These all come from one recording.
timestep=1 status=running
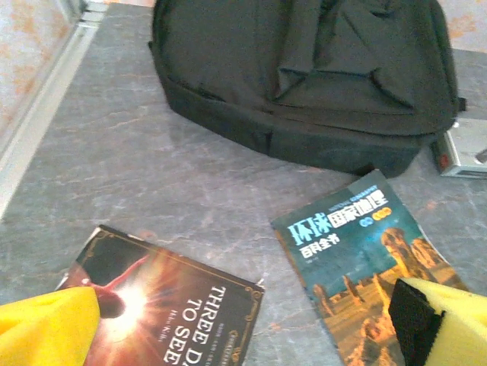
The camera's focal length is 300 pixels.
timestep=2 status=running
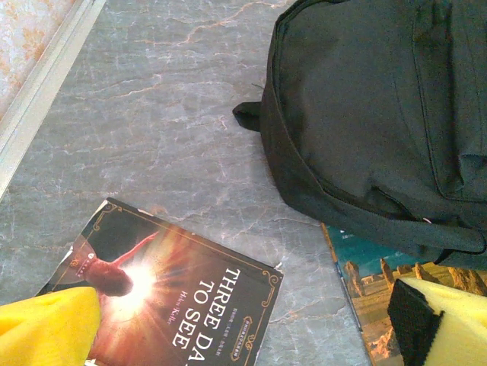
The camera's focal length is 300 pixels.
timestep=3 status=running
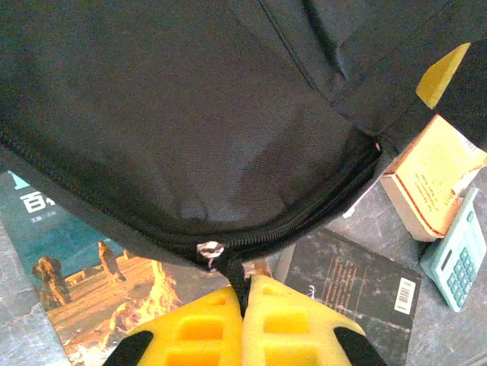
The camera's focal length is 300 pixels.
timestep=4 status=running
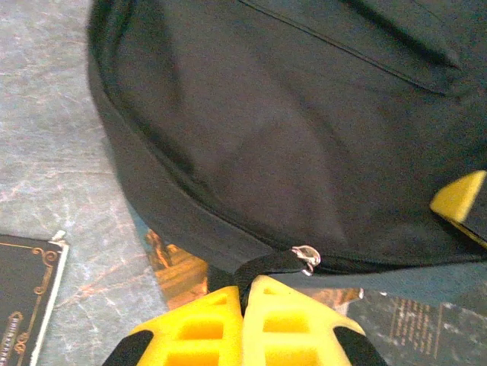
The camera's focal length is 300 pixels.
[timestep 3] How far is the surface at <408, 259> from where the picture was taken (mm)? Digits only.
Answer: 387
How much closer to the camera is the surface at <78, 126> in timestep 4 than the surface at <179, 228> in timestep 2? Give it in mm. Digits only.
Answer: 58
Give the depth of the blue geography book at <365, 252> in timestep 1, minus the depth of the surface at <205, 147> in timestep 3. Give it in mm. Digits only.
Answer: 143
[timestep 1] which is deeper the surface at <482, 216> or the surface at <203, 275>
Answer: surface at <482, 216>
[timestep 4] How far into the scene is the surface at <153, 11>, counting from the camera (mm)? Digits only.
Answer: 216
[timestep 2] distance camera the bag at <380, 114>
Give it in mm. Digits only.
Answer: 281
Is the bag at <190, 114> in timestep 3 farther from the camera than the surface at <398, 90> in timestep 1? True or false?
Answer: false
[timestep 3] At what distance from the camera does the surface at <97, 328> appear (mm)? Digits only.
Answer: 218
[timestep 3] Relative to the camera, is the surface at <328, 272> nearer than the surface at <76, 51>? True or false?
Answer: false
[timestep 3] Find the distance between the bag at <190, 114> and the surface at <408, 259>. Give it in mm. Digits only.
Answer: 342
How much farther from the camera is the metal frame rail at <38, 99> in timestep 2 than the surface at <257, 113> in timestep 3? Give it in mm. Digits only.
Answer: 167
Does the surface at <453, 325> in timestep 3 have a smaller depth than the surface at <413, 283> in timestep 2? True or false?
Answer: false
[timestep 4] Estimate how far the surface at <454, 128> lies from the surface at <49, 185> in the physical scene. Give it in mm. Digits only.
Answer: 340
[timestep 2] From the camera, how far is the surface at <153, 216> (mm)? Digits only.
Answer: 325
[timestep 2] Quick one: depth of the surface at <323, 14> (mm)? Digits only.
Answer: 318
